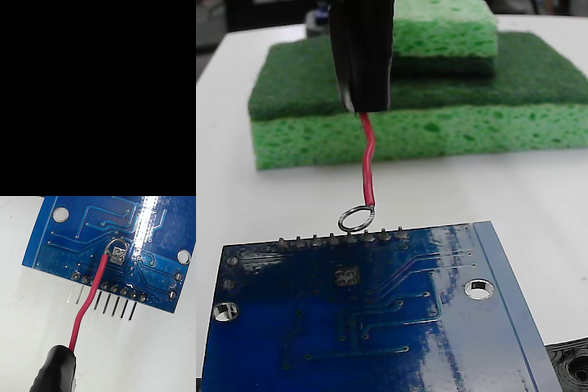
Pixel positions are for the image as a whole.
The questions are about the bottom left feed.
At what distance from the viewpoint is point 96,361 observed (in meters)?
0.237

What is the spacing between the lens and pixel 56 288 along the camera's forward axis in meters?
0.229

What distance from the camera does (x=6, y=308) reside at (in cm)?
22.9

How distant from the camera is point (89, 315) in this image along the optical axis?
9.16 inches

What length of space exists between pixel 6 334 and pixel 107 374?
95 mm

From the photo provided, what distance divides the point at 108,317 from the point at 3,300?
9.0cm

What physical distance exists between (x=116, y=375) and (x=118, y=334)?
3.8cm

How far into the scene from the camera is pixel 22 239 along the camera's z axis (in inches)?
8.80

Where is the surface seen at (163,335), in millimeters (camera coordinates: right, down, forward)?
(57, 36, 237)

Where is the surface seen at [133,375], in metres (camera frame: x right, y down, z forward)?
(0.032, 0.072, 0.240)

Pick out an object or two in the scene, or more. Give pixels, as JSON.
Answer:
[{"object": "sleeve", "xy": [55, 371]}, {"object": "ring terminal", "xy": [114, 247]}, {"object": "board", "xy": [89, 232]}]

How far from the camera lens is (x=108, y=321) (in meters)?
0.234

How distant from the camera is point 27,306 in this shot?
0.230 m

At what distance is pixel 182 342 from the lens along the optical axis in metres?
0.239

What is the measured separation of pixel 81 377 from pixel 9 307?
8.7cm
